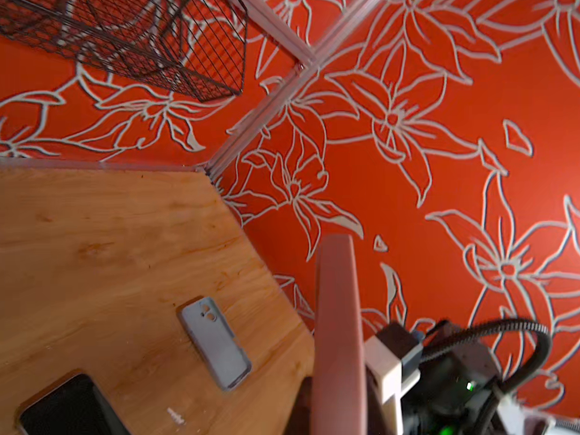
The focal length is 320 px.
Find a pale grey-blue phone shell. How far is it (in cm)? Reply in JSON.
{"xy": [210, 332], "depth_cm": 55.3}
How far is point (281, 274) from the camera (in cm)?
88.2
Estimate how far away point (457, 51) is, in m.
0.692
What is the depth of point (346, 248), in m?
0.091
